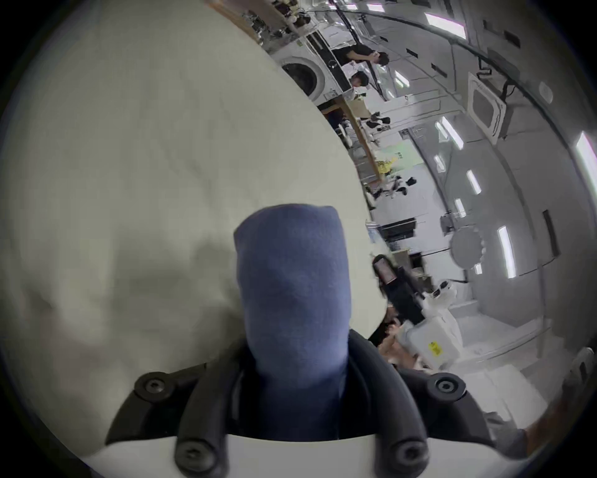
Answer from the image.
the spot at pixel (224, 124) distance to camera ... 21.2 cm
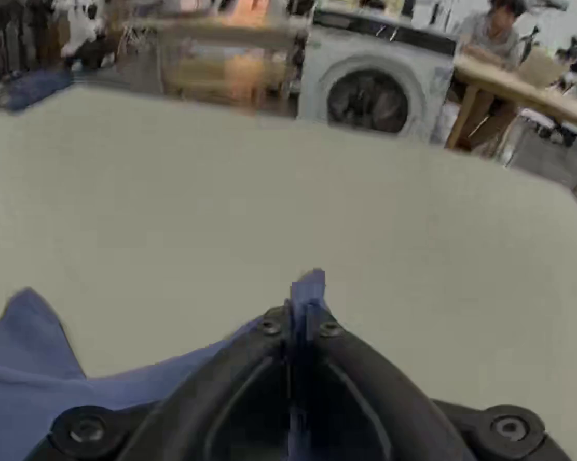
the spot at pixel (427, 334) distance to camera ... 32.6 cm
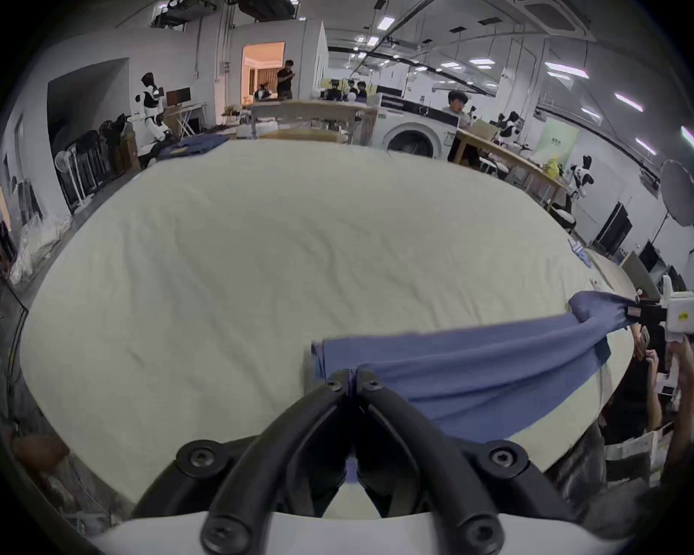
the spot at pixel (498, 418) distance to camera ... 13.2 cm
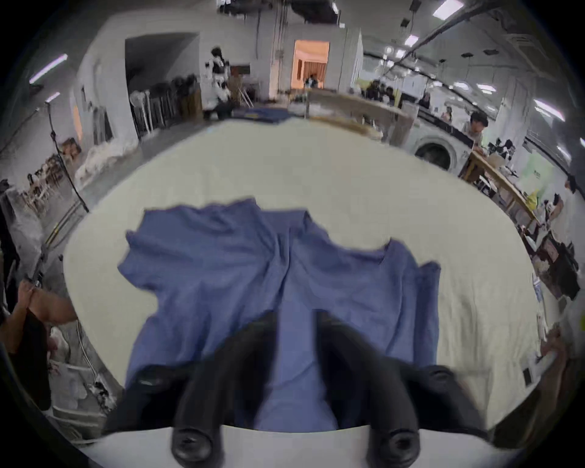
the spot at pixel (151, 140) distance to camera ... 224.8 cm
